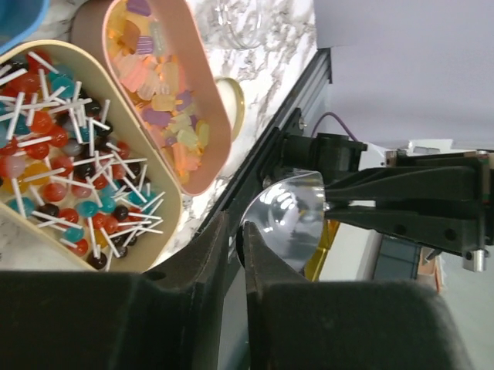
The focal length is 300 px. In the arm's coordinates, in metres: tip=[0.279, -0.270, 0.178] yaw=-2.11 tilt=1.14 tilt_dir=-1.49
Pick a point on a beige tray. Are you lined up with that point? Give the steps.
Beige tray: pixel (98, 85)
Going straight down, the gripper lands at: (70, 185)
Offset right in the picture ≈ 0.023 m
Offset up in the picture ≈ 0.069 m
Picture right, in the arm's axes = (cos(yaw), sin(yaw)) = (cos(-2.11), sin(-2.11)) = (-0.513, -0.858)
Picture up, in the arm's axes = (-sin(yaw), cos(yaw)) = (0.858, -0.513)
Move = offset right × picture right + offset up × picture up = 0.023 × (-0.513, -0.858) + 0.069 × (0.858, -0.513) = (0.047, -0.055) m
Goal = tip + move = (0.279, -0.270) + (0.047, -0.055) = (0.326, -0.325) m
Length of the move = √(0.047² + (-0.055)²) = 0.072 m
Lined up (within 0.02 m)? 0.072 ≥ 0.02, so no
